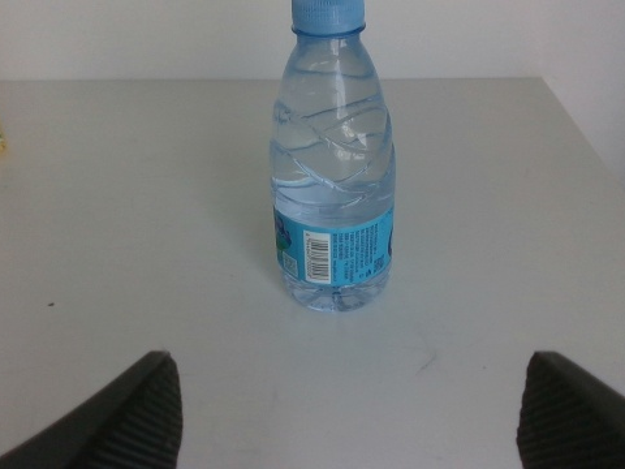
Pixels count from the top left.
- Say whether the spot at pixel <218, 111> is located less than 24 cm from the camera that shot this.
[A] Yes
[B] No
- [B] No
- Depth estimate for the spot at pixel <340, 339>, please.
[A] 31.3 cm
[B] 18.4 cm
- [A] 31.3 cm
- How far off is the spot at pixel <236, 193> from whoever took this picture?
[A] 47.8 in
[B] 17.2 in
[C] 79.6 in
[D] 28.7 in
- [B] 17.2 in
